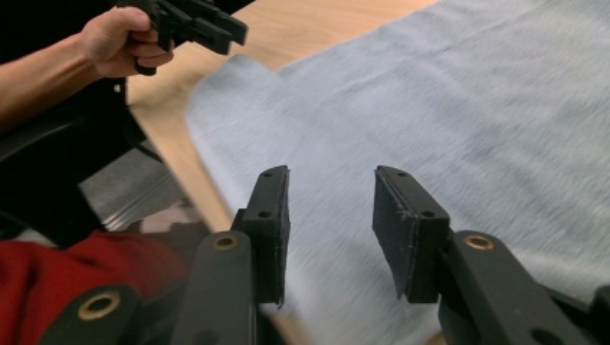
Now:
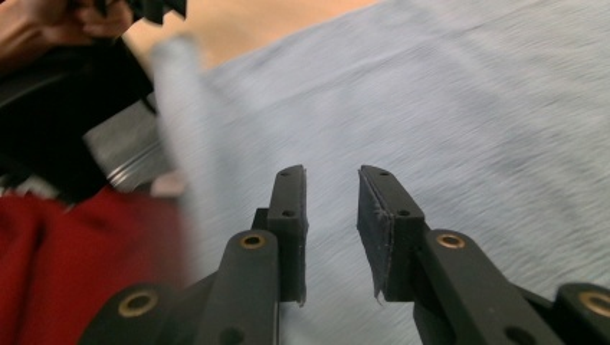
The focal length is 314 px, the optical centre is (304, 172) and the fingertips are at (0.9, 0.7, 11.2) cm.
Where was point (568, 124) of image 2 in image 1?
[524, 119]
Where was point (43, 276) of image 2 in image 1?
[36, 314]
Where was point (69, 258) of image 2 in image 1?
[61, 294]
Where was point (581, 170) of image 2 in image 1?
[536, 155]
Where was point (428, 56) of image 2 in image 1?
[407, 73]
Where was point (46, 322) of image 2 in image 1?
out of view
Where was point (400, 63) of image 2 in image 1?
[384, 82]
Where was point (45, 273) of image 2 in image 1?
[37, 311]
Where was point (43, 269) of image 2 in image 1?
[36, 307]
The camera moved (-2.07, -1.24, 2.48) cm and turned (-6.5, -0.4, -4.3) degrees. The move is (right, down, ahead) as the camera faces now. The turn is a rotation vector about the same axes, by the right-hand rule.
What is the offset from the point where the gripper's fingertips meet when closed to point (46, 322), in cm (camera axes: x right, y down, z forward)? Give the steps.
Same point in image 1: out of view, so can't triangulate
Depth ~ 20.4 cm
Right of the camera ~ -16.9 cm
Down from the camera ~ 9.9 cm
From the fingertips = (right, down, depth) - fingertips = (-16.9, 9.9, 20.4) - (0.9, 0.7, 11.2) = (-17.8, 9.2, 9.2) cm
Between the fingers? no
